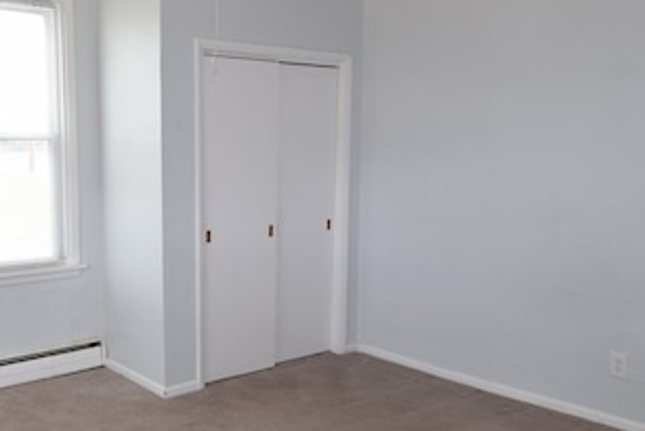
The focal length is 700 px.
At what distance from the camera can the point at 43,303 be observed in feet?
13.1

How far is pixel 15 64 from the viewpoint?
150 inches

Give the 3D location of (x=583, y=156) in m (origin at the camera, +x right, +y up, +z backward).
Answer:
(1.29, 0.30, -3.85)

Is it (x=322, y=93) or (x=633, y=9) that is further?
(x=322, y=93)

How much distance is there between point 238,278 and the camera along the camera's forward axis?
4.26 meters

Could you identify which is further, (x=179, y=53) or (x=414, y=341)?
(x=414, y=341)

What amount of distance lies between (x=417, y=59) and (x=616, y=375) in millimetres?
2086

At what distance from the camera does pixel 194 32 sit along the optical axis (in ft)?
12.6

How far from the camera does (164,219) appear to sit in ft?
12.5

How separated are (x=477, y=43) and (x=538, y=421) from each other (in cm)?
208

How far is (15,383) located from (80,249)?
885 millimetres

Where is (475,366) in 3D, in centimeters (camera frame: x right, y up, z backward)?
(88, -90, -435)

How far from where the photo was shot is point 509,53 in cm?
409

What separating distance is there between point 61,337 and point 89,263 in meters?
0.48

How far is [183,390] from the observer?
396 cm

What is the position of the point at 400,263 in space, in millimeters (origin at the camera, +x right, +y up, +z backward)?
(476, -314, -4684)

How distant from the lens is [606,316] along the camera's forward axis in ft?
12.6

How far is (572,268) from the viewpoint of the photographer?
393cm

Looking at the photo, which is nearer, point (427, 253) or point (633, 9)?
point (633, 9)

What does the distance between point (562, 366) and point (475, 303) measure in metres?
0.57

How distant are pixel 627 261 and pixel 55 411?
118 inches
